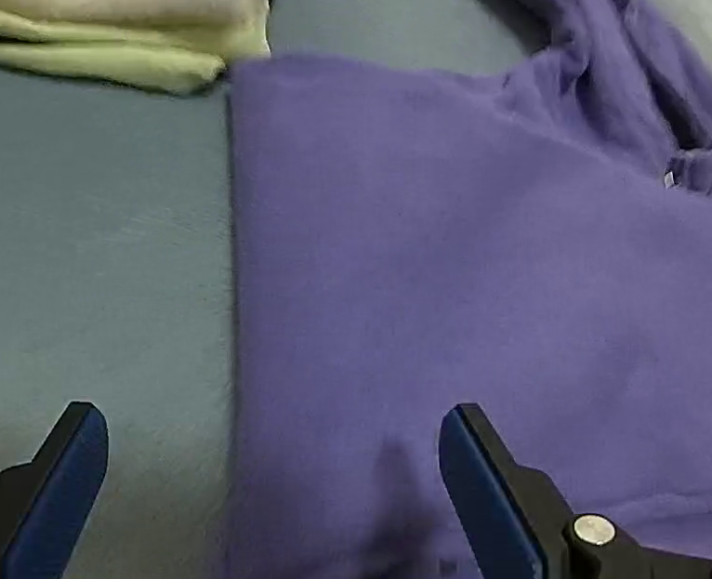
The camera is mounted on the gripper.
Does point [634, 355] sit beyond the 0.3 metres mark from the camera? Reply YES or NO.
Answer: NO
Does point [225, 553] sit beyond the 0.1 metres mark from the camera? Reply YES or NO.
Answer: YES
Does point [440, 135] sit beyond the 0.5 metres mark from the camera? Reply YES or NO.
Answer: NO
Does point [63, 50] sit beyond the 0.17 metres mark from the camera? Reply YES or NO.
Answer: YES
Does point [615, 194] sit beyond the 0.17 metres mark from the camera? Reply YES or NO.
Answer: YES
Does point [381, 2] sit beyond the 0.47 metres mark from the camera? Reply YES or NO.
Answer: NO
